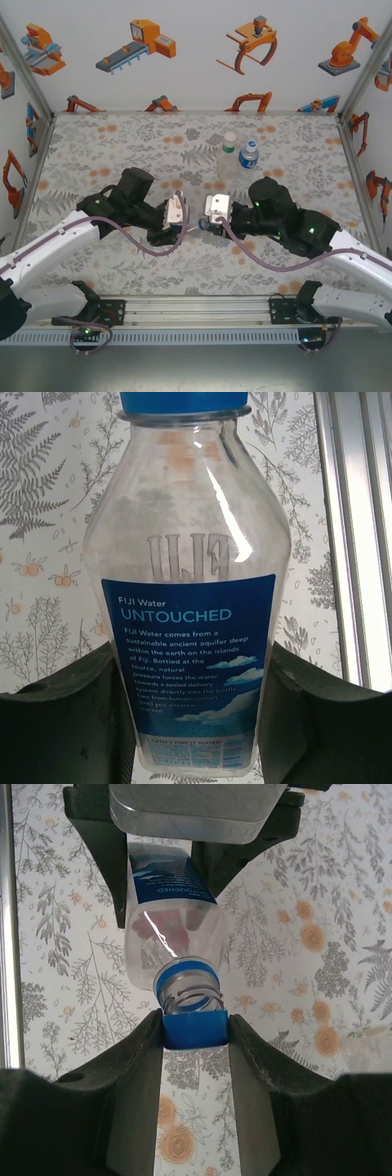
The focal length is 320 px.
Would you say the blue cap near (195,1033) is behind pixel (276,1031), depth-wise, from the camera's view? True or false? false
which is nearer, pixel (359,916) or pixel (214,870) Should be pixel (214,870).
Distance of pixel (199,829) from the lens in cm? About 8.5 centimetres.
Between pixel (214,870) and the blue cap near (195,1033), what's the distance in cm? Best guess: 9.6 centimetres.
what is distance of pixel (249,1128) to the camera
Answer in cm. The depth is 8.9 centimetres.
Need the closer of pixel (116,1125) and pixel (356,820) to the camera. I'd say pixel (116,1125).
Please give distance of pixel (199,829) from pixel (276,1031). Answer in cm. Looks like 36.5 centimetres.
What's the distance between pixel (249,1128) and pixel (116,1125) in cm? roughly 4.1 centimetres
